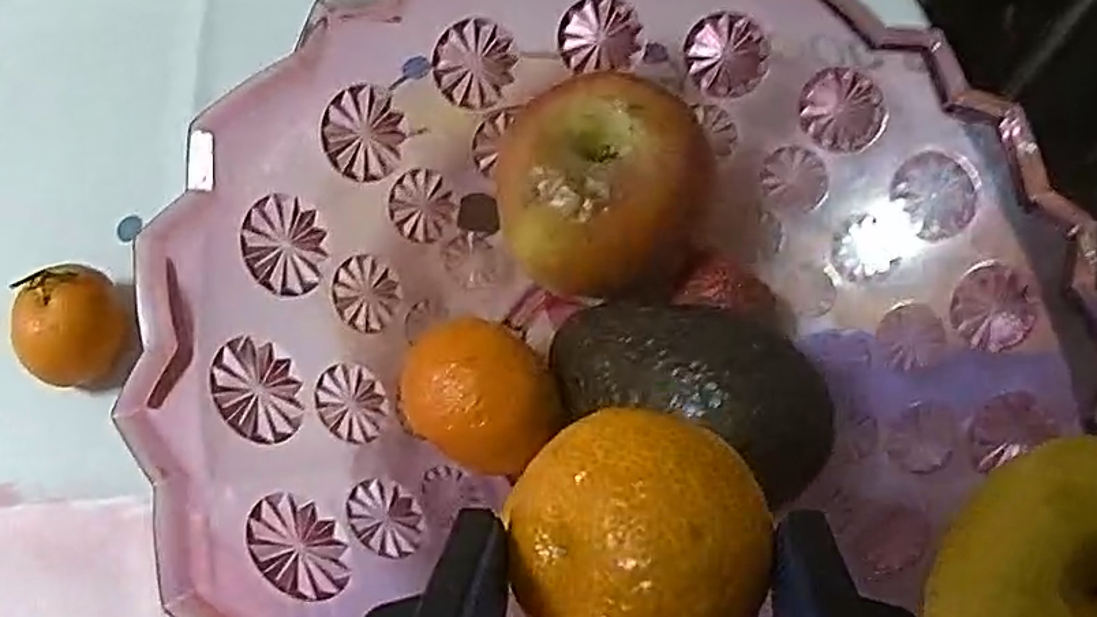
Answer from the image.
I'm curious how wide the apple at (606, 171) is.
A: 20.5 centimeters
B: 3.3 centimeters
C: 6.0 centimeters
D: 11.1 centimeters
C
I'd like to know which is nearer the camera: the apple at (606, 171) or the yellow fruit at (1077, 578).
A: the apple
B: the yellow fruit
B
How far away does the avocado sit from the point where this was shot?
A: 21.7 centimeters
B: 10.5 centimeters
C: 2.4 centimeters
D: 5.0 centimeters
A
